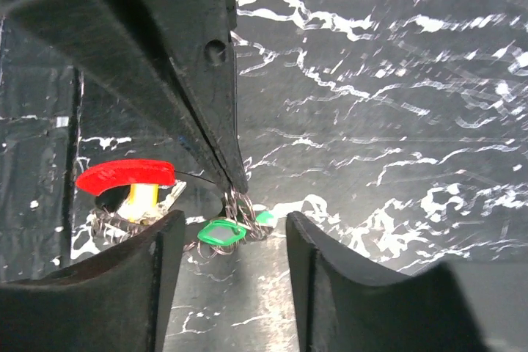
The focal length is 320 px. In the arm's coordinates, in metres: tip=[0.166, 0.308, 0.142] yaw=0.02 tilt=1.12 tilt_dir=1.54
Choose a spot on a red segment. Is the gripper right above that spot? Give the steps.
Red segment: at (147, 174)
Spot straight below the gripper: (230, 224)
Offset right in the image ≈ -0.045 m
Offset up in the image ≈ 0.024 m
Image right, in the arm's axes = (cos(yaw), sin(yaw)) = (cos(0.02), sin(0.02)) = (1.000, 0.020)
Image up, in the arm's axes = (-sin(yaw), cos(yaw)) = (-0.020, 1.000)
Move = offset right * image right + offset up * image up = -0.045 * (1.000, 0.020) + 0.024 * (-0.020, 1.000) = (-0.045, 0.023) m
Target = tip + move = (0.166, 0.308) + (-0.045, 0.023) = (0.121, 0.331) m
Distance to move = sqrt((-0.045)^2 + 0.023^2) = 0.051 m
Lined up (within 0.02 m)? 0.051 >= 0.02, so no
